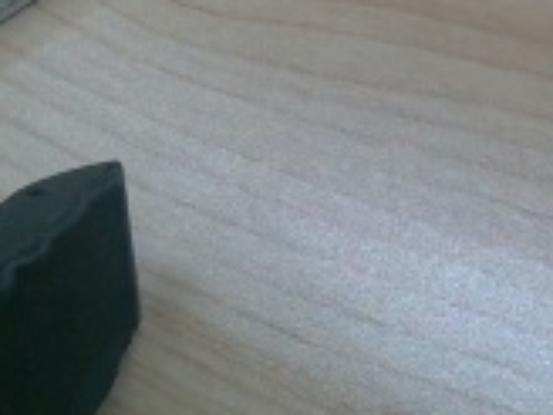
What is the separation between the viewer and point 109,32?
12.6 cm

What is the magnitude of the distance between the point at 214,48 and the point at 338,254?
0.041 meters

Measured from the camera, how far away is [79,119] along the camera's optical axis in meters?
0.120

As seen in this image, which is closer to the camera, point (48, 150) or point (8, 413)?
point (8, 413)

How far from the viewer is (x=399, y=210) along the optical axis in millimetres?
106

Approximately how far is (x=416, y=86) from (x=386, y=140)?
1.1 cm

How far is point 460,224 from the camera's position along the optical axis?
0.339 ft

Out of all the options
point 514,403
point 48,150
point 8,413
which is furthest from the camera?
point 48,150

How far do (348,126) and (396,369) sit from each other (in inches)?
1.46

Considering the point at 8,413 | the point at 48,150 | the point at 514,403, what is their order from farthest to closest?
1. the point at 48,150
2. the point at 514,403
3. the point at 8,413

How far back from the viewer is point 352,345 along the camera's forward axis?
3.92 inches

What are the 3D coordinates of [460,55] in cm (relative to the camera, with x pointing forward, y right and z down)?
(11.4, 3.0, -2.4)

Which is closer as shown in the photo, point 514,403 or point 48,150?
point 514,403

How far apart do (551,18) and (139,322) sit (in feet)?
0.258

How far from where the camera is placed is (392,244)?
0.104m

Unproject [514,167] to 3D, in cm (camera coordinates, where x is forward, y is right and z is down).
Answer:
(10.5, 3.5, -0.6)

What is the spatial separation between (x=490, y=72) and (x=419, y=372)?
0.157 ft

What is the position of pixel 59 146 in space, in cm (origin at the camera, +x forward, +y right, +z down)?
(11.9, -3.2, -1.0)

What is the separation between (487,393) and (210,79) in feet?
0.208

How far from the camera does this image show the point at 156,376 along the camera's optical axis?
0.103 meters

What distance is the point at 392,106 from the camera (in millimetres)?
112

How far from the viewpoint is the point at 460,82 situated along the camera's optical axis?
0.367 ft
